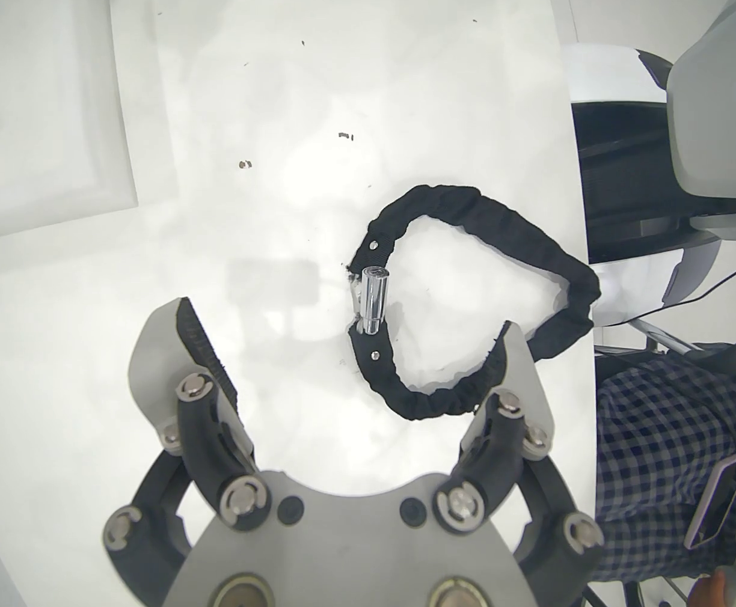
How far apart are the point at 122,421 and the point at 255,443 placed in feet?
0.359

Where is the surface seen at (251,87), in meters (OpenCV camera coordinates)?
(-0.090, -0.167, 0.213)

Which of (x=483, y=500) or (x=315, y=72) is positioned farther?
(x=315, y=72)

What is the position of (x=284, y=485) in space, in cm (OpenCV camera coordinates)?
(-1.9, 4.1, 6.1)

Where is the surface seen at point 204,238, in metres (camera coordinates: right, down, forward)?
(-0.127, -0.051, 0.216)

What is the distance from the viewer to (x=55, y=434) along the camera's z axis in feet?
0.671

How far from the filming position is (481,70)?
243 millimetres

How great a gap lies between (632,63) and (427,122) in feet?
2.300

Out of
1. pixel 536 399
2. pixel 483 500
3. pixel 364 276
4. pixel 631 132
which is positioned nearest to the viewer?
pixel 483 500

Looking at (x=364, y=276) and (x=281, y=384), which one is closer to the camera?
(x=364, y=276)

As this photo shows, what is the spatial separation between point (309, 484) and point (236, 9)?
1.299 feet

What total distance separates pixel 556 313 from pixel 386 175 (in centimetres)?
19.8

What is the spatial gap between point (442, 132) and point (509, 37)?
0.109 m

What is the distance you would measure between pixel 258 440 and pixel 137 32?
1.112 feet

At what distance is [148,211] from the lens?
0.207 m

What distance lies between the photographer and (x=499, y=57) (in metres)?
0.244

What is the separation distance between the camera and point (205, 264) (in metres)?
0.218

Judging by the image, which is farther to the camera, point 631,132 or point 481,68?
point 631,132

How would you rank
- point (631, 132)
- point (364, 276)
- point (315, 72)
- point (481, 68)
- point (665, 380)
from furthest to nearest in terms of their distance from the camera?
point (631, 132)
point (665, 380)
point (481, 68)
point (315, 72)
point (364, 276)

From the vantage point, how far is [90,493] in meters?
0.214

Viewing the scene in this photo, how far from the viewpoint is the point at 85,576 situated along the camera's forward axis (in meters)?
0.217

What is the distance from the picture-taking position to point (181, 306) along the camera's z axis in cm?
9.5

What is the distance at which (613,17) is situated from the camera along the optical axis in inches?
37.74
